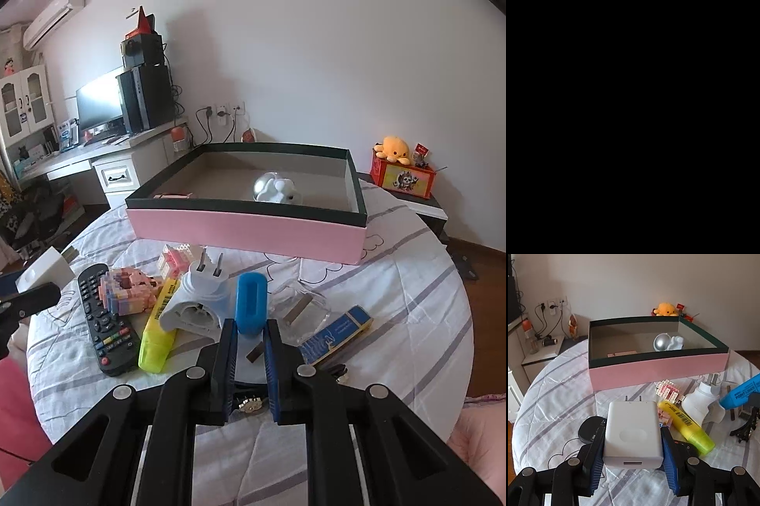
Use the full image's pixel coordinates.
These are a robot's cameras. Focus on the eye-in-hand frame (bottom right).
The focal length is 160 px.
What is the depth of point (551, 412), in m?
0.224
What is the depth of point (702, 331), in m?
0.354
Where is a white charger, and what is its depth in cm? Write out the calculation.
Pixel: (632, 432)
Opposite edges: (605, 435), (660, 435)
Size in pixels = 660 - 605 = 55 px
Physical size ≈ 3.7 cm
Distance = focal length · physical size / size in pixels = 160 · 3.7 / 55 = 10.8 cm
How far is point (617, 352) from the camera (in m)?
0.361
